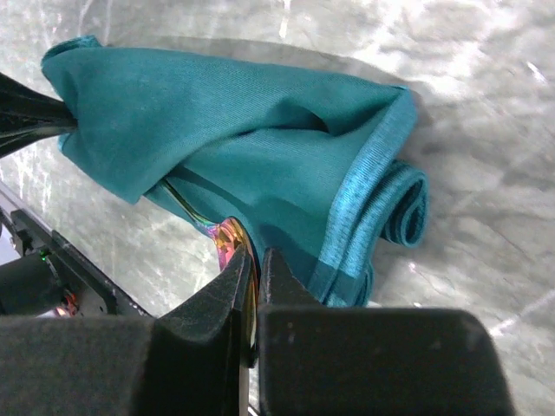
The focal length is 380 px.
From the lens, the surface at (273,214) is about 16.4 centimetres away.
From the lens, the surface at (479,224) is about 13.4 centimetres away.
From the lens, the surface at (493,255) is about 13.4 centimetres away.
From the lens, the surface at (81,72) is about 22.2 centimetres away.
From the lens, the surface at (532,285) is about 12.9 centimetres away.
